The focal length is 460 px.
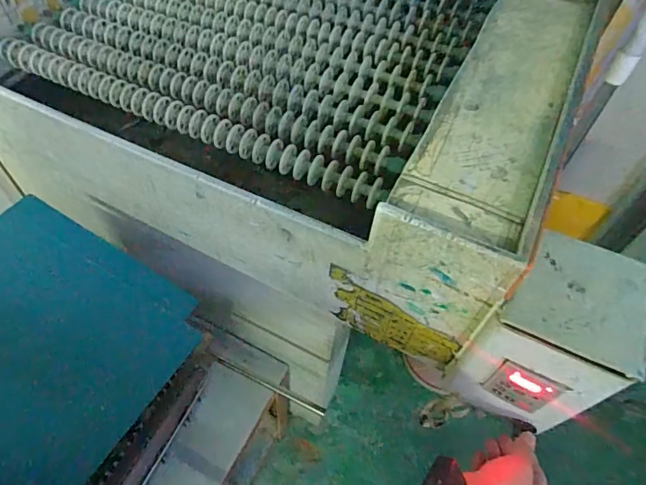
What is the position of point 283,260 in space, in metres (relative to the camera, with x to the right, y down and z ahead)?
(-0.053, 0.024, 0.611)

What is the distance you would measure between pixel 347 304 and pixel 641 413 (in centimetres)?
139.5

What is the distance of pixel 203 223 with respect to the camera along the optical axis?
64.0cm

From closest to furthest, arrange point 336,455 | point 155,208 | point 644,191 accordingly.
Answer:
point 155,208 → point 644,191 → point 336,455

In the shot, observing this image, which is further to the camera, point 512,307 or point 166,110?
point 166,110

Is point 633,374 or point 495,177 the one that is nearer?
point 633,374

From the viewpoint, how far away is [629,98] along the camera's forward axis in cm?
87.8

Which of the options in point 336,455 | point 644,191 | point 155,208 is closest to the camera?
point 155,208

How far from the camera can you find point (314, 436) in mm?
1426

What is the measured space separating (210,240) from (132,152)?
0.551 feet

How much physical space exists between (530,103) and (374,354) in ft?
3.670

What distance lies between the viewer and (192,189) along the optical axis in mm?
581

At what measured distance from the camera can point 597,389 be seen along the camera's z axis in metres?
0.473

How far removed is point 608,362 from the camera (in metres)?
0.435

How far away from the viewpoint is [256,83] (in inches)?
26.83

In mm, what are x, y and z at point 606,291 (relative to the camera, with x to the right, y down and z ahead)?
(277, 48, 481)

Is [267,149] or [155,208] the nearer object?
[267,149]

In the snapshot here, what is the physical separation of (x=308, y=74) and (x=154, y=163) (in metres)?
0.273

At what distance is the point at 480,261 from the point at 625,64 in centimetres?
51.7

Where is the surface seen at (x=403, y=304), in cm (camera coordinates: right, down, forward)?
(9.3, 7.3, 55.6)

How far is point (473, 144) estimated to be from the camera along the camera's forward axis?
529 mm

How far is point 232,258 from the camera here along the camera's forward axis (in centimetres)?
68.3

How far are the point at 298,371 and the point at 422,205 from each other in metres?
0.591
